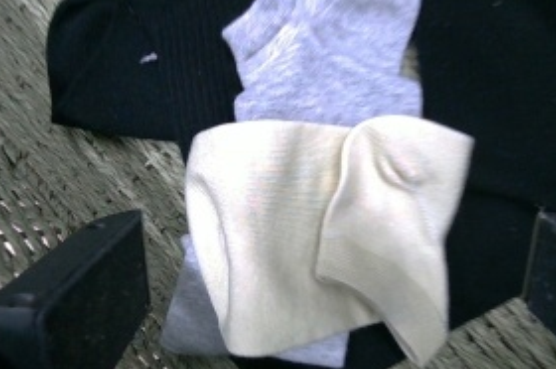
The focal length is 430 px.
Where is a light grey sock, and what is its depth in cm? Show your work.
Pixel: (330, 48)
Endpoints: (229, 45), (408, 45)
Span in pixels = 408 - 229 = 179 px
True span: about 7.3 cm
Depth = focal length * true span / span in pixels = 430 * 7.3 / 179 = 17.5 cm
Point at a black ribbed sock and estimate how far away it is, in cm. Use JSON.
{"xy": [126, 58], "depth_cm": 18.4}
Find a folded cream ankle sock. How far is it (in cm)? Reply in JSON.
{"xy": [316, 233], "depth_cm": 15.3}
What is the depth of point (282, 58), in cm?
16.4
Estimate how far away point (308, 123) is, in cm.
15.0
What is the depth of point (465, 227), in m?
0.178
